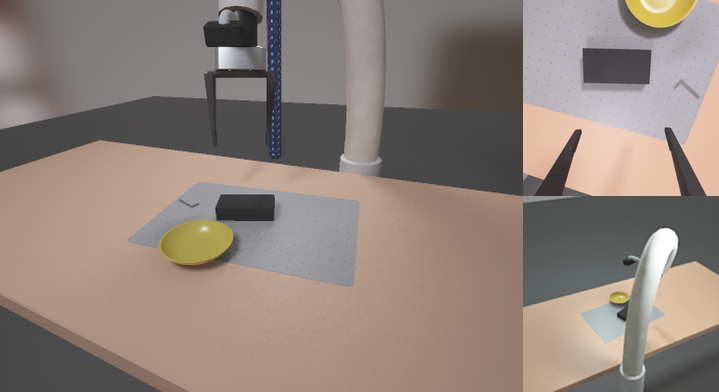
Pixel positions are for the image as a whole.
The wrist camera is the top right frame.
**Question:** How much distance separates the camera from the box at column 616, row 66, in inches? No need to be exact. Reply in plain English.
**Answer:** About 9 inches from the camera.

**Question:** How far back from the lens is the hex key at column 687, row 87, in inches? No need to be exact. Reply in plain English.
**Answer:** 10 inches from the camera.

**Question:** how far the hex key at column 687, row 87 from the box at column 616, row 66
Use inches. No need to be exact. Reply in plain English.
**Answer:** I'd say 5 inches.

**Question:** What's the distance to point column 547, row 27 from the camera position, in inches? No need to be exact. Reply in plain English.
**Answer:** 9 inches.

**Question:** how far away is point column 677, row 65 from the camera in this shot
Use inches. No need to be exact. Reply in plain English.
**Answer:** Its depth is about 10 inches.

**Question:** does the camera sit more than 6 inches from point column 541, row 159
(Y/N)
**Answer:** Y

